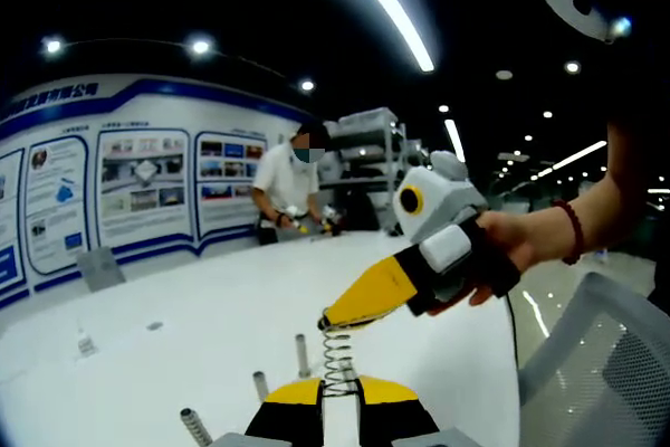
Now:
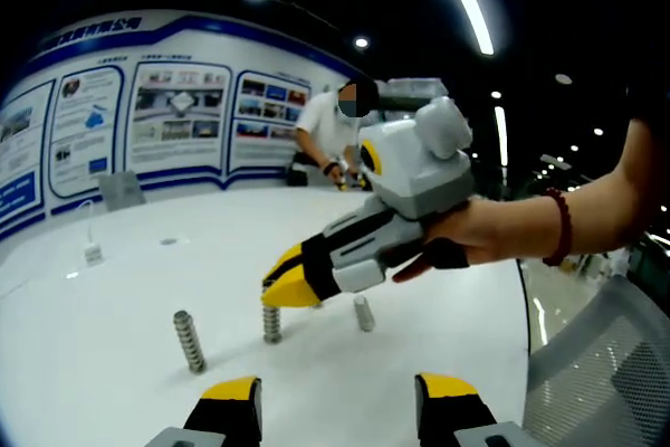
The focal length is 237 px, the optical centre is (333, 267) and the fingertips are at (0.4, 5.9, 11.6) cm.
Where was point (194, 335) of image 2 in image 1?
[202, 428]
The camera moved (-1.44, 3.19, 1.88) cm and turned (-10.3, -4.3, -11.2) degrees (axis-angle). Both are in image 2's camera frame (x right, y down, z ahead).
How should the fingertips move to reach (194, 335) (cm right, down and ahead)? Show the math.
Same point in image 1: (202, 428)
Lens distortion: too large to triangulate
Depth ≈ 15.5 cm
Right of the camera ≈ -10.7 cm
Down from the camera ≈ 5.3 cm
From the fingertips = (right, down, depth) − fingertips = (-10.7, 5.3, 15.5) − (0.4, 5.9, 11.6) = (-11.1, -0.6, 3.9) cm
Would the fingertips close on that exact spot? no
